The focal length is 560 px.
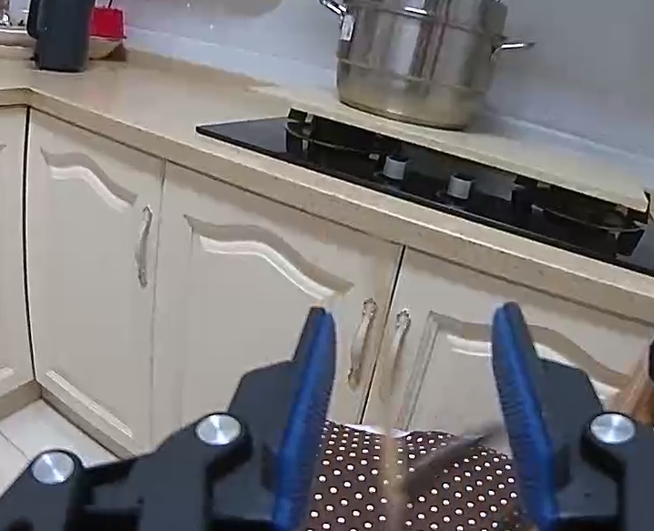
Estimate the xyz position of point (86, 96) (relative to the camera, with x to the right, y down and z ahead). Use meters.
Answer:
(-0.479, -0.310, 0.991)

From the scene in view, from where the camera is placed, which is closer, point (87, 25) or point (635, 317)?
point (635, 317)

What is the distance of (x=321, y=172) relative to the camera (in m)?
0.80

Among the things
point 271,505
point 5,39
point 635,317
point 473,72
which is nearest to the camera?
point 271,505

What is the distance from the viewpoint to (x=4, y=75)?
3.327 ft

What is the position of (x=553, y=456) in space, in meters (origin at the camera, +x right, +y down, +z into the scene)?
(0.033, 0.030, 0.076)

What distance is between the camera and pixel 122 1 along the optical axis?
1519 millimetres

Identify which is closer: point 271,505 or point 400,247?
point 271,505

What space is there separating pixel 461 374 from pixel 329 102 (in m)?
0.49

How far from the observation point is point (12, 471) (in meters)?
1.04

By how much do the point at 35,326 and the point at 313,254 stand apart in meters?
0.80

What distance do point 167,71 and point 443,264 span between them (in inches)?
42.06

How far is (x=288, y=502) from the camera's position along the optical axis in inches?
2.97

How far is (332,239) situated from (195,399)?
434 mm

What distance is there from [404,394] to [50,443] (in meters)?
0.89

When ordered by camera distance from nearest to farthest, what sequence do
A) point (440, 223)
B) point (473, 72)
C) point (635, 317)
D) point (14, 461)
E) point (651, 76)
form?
point (635, 317) → point (440, 223) → point (473, 72) → point (651, 76) → point (14, 461)

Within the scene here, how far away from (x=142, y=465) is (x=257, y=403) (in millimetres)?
23

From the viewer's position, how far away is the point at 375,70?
863mm

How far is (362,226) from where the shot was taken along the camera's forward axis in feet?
2.35

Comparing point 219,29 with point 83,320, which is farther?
point 219,29

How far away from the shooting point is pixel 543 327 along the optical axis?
64.9 centimetres

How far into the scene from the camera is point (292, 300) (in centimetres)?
80.2

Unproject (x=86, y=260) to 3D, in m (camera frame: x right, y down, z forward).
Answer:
(-0.461, 0.002, 1.002)
